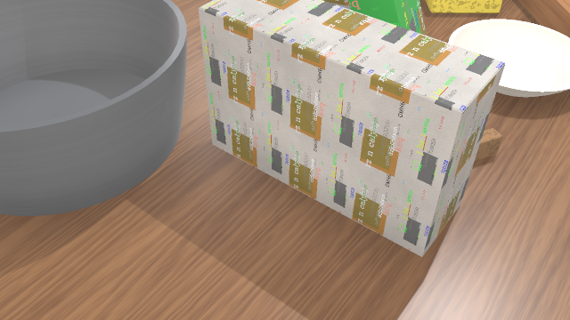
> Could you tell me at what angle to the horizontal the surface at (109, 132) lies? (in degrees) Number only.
83
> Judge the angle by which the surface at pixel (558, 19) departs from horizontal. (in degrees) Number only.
90
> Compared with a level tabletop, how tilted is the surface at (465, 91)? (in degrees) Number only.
0
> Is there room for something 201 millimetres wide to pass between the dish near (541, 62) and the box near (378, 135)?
no
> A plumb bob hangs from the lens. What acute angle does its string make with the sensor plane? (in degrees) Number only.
42
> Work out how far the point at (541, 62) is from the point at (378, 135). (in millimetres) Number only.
282
